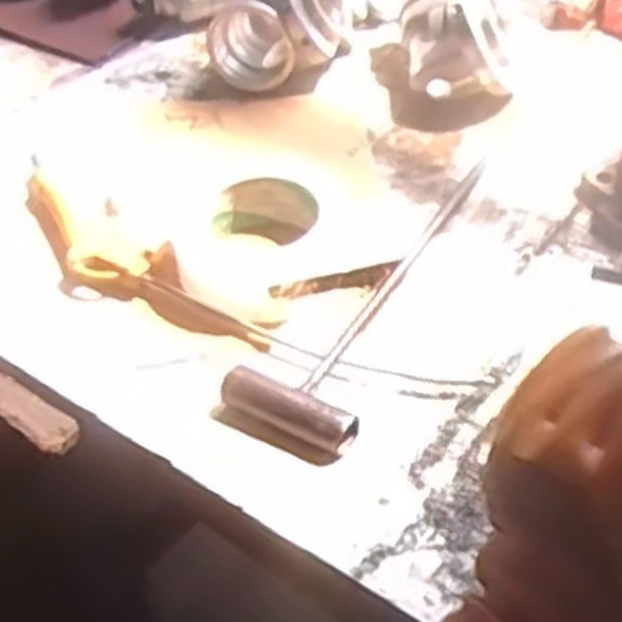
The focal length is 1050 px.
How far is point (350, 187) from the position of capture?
0.778 metres

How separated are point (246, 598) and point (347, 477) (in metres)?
0.500

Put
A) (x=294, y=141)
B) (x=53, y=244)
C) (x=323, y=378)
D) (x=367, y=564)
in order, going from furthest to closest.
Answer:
(x=294, y=141)
(x=53, y=244)
(x=323, y=378)
(x=367, y=564)

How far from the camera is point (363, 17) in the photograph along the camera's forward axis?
3.084ft

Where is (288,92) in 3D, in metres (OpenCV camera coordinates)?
(-0.018, -0.183, 0.876)

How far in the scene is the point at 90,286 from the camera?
726 millimetres

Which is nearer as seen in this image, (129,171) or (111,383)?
(111,383)

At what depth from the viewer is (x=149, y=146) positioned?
0.836m

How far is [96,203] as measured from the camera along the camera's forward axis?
79.3 centimetres

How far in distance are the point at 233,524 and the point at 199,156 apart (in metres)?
0.426

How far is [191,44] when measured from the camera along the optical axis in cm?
94.5

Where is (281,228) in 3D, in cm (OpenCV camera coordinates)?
(-2.0, -5.9, 75.3)

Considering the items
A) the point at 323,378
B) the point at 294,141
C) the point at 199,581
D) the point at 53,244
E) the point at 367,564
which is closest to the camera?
the point at 367,564

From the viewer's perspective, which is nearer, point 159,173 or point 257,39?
point 159,173

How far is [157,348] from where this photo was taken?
684 mm

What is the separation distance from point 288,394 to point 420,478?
0.297 ft

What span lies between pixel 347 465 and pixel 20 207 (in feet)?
1.111

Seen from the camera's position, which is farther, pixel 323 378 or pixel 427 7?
pixel 427 7

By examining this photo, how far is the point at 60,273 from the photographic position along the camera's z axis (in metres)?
0.741

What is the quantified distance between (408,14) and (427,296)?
30.0cm

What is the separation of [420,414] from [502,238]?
0.172 meters

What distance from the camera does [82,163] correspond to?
0.824m

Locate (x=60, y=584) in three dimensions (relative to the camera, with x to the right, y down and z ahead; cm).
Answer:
(-20.1, 22.2, 90.6)
